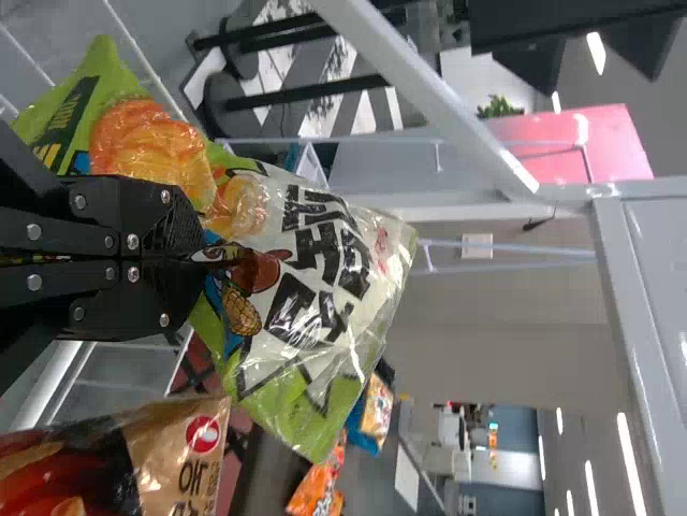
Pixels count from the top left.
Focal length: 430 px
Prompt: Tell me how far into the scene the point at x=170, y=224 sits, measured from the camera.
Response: 5.6 inches from the camera.

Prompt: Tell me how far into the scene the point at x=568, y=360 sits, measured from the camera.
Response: 61.6 inches from the camera.

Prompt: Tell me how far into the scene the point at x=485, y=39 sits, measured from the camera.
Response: 58.2 inches from the camera.

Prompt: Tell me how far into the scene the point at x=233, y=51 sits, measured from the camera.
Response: 80.4 inches from the camera.

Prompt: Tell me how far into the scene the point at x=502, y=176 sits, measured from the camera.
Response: 9.8 inches from the camera.

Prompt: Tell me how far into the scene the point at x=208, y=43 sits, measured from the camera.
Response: 73.7 inches from the camera.

